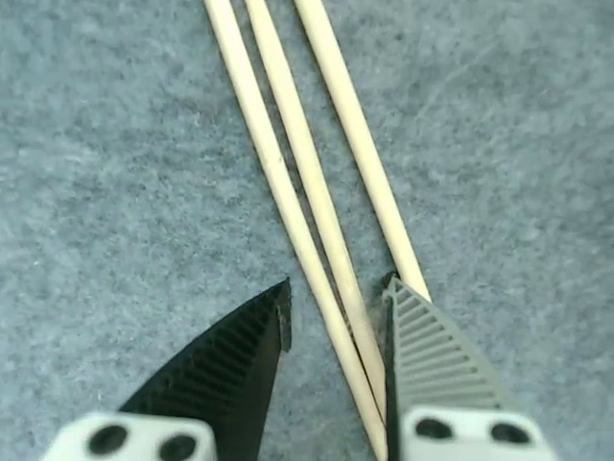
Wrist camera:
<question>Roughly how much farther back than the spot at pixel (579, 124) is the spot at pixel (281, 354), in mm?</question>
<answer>Around 23mm, I think.</answer>
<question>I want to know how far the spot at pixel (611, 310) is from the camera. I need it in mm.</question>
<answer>I'd say 122mm.</answer>
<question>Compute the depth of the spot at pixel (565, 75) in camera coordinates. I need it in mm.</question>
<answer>About 104mm.</answer>
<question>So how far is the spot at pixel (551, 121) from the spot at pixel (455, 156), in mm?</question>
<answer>Looks like 24mm.</answer>
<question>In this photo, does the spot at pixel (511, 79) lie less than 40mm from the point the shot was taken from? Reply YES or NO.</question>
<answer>NO.</answer>
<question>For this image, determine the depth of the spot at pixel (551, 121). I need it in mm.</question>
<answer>The camera is 108mm from the spot at pixel (551, 121).</answer>
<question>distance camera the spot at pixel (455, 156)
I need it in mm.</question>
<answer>It's 111mm away.</answer>
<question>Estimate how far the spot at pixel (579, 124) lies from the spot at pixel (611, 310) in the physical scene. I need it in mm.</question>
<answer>They're about 54mm apart.</answer>
